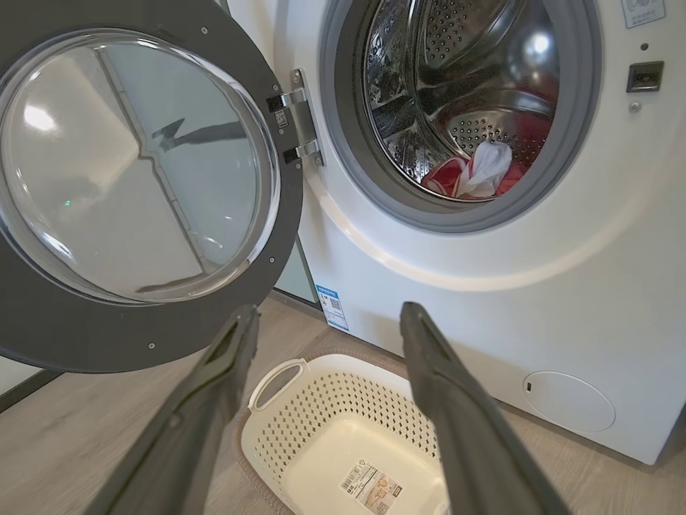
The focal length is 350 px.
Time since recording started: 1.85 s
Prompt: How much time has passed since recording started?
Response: 1.85 s have passed since recording started.

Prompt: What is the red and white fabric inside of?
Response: The red and white fabric is inside the drum of the washing machine.

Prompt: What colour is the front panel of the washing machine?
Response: The front panel of the washing machine is white.

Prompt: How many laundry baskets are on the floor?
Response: One basket

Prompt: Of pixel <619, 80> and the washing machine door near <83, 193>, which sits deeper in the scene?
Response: the washing machine door near <83, 193>

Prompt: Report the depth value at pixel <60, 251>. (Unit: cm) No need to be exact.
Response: 39 cm

